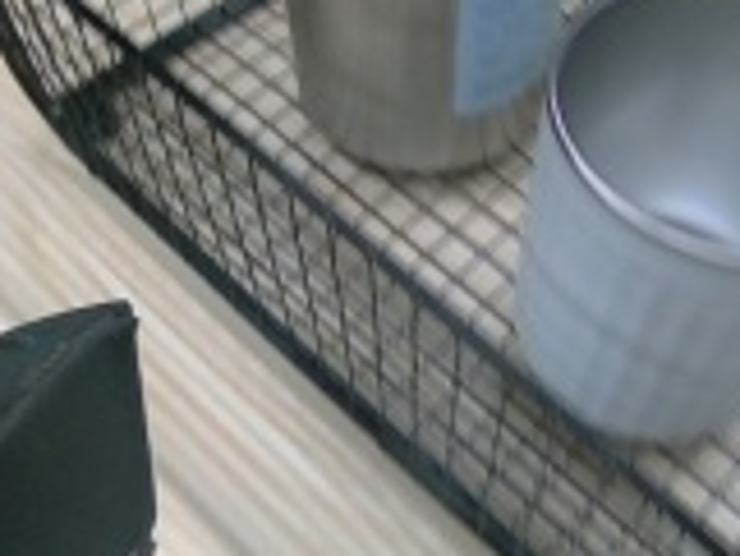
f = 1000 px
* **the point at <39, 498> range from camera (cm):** 7
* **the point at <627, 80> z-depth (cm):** 25
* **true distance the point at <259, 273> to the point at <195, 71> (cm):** 9
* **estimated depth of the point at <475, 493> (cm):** 28
